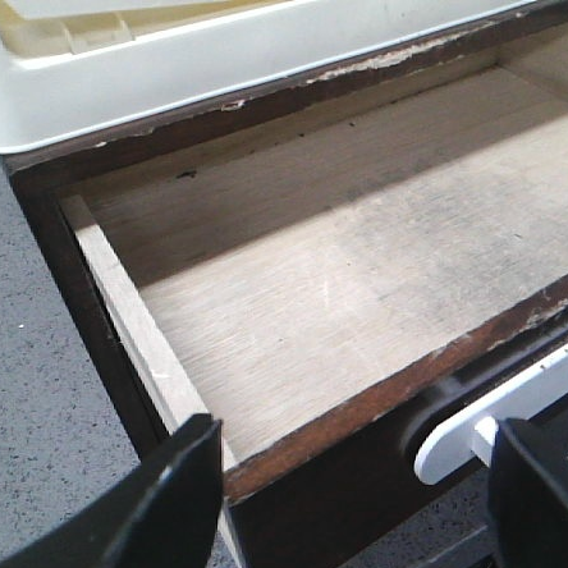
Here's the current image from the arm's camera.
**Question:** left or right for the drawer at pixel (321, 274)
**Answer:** Left.

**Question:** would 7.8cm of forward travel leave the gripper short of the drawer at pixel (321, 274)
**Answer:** Yes.

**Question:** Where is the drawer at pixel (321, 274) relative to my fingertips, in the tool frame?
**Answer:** 1.5cm to the left, 3.2cm down and 19.0cm forward.

